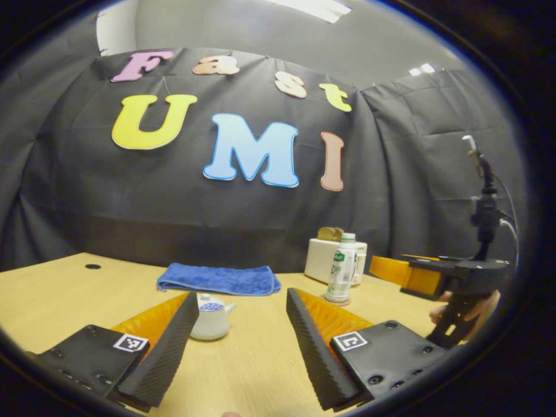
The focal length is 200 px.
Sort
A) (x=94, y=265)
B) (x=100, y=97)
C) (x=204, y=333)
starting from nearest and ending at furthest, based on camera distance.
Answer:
(x=204, y=333)
(x=94, y=265)
(x=100, y=97)

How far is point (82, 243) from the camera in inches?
17.51

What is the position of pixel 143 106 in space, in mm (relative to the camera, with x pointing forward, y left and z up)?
(563, 549, 519)

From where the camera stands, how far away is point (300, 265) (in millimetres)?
773

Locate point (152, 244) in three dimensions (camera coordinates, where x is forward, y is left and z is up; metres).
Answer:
(0.562, 0.438, -0.151)

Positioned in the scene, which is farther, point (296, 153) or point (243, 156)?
point (296, 153)

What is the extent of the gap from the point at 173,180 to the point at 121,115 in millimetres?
450

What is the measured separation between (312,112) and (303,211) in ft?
1.959

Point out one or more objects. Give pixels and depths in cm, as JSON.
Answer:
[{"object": "white teapot", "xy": [211, 322], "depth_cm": 23.7}, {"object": "bottle", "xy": [340, 276], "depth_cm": 44.8}]

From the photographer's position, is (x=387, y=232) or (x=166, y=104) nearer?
(x=166, y=104)

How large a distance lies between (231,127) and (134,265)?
73.0cm

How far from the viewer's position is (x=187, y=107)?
64.6 centimetres

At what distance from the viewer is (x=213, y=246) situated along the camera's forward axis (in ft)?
2.099

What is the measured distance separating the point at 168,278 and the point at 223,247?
0.253 meters

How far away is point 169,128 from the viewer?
1.976ft

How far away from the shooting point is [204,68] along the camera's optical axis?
71.2cm

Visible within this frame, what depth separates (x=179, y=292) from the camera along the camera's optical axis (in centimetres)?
40.9

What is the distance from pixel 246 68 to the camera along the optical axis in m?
0.806
